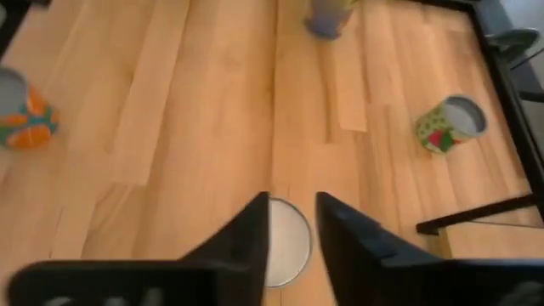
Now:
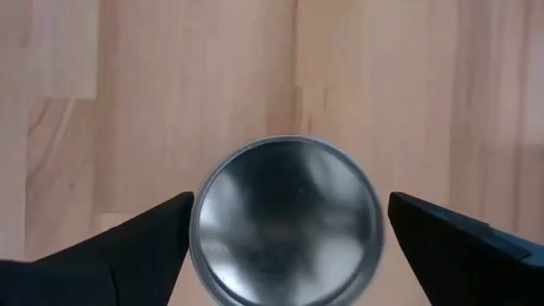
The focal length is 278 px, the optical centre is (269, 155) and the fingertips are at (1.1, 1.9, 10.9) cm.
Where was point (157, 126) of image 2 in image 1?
[184, 206]
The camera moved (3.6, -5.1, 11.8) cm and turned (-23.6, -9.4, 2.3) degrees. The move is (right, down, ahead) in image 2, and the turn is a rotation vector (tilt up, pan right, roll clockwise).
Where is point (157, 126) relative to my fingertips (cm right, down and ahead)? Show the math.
Match in image 1: (184, 206)
Lens distortion: small
Corrected for the turn = (184, 206) rotated by (23.6, 9.4, -2.3) degrees = (232, 92)
Disparity in x = 232 - 157 = 75 px
Pixels from centre = 232 - 269 = -37 px
Depth = (focal length * move right - pixels from centre * move ahead) / disparity = (278 * 3.6 - (-37) * 11.8) / 75 = (1000.8 - (-436.6)) / 75 = 1437.4 / 75 = 19.2 cm
Right of the camera = (x - centre x) * depth / focal length = (157 - 269) * 19.2 / 278 = -7.7 cm
Down from the camera = (y - centre y) * depth / focal length = (126 - 155) * 19.2 / 278 = -2.0 cm
Offset = (right, down, depth) - fingertips = (-7.7, -2.0, 19.2) - (1.1, 1.9, 10.9) = (-8.8, -3.9, 8.3) cm
Would closing now pinch that exact spot? no
